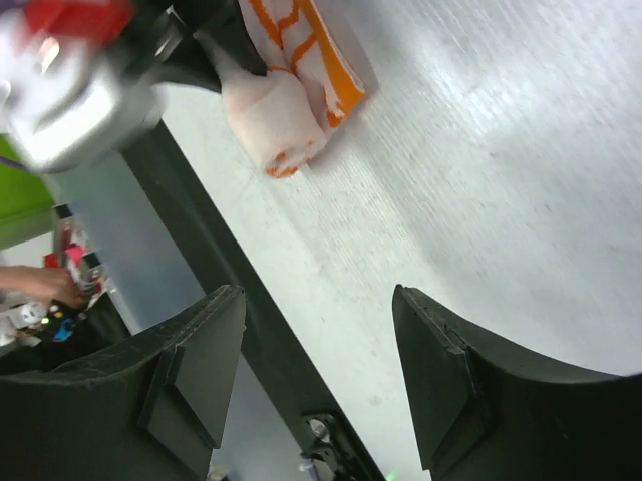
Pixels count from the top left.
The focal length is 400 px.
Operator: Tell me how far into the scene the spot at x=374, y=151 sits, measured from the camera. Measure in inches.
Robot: I'd estimate 10.1 inches.
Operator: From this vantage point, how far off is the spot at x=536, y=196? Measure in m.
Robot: About 0.200 metres.
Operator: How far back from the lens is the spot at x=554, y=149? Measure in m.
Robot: I'd say 0.187 metres.
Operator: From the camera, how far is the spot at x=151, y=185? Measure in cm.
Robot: Somewhere near 50.5 centimetres.
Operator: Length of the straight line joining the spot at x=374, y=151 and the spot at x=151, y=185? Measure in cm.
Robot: Somewhere around 35.3 centimetres.
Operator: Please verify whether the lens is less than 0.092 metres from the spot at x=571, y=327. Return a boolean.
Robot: false
